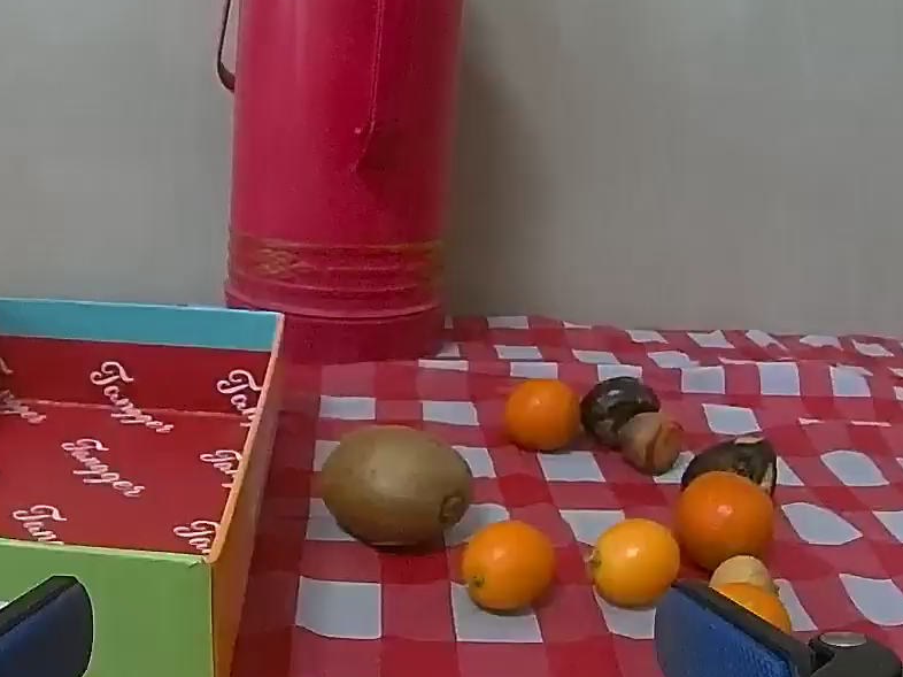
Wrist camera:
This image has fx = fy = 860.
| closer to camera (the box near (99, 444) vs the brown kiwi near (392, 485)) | the brown kiwi |
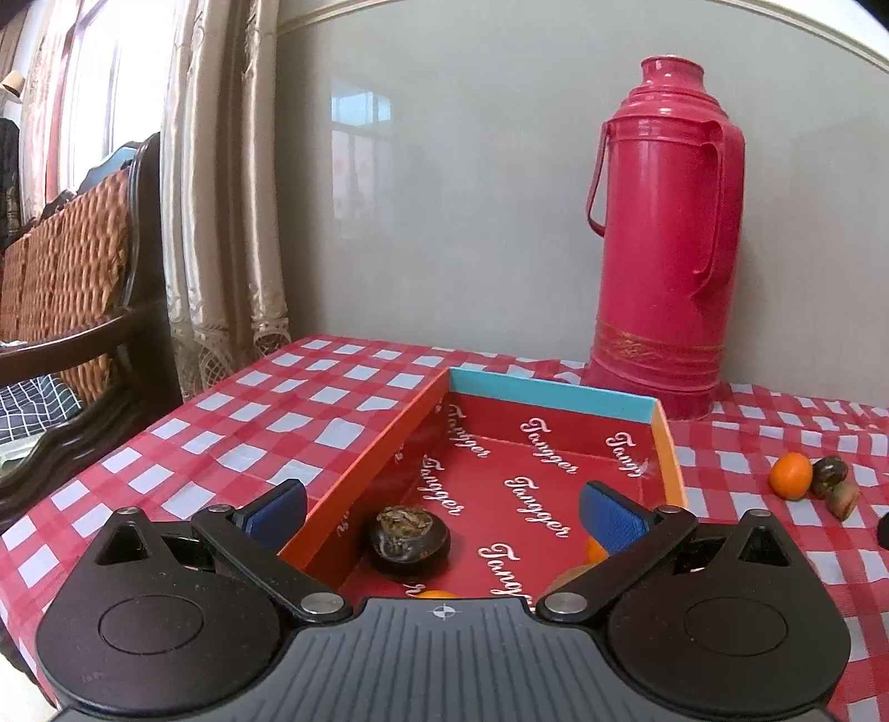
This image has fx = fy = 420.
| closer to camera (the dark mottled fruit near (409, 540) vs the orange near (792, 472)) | the dark mottled fruit |
